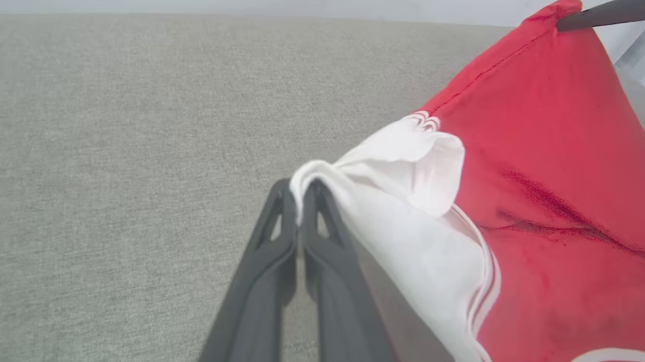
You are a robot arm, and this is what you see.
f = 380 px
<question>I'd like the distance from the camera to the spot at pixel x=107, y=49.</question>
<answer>Somewhere near 33.4 centimetres.</answer>
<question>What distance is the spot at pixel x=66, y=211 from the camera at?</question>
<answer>About 22.6 centimetres from the camera.</answer>
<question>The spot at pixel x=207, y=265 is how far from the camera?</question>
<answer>Close to 22.6 centimetres.</answer>
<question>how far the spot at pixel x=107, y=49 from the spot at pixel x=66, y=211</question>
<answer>Looks like 18.1 centimetres.</answer>
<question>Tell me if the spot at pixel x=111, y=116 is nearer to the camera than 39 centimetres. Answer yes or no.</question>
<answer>yes</answer>
